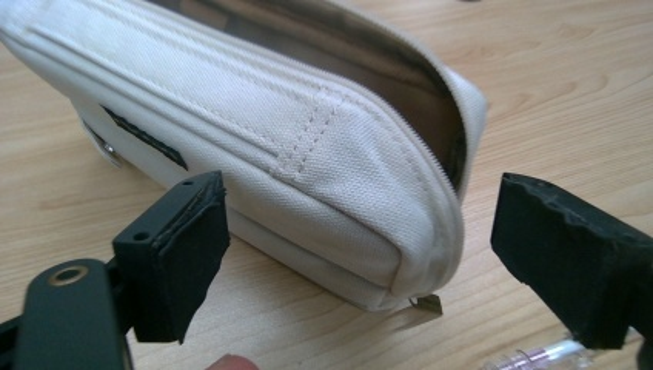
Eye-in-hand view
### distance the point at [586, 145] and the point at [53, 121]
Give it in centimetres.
Approximately 37.2 centimeters.

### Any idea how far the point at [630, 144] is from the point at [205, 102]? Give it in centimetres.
About 28.5 centimeters, straight-line.

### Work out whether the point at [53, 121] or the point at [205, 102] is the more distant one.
The more distant is the point at [53, 121].

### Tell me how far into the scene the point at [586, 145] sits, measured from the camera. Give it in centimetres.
Roughly 23.4 centimeters from the viewpoint.

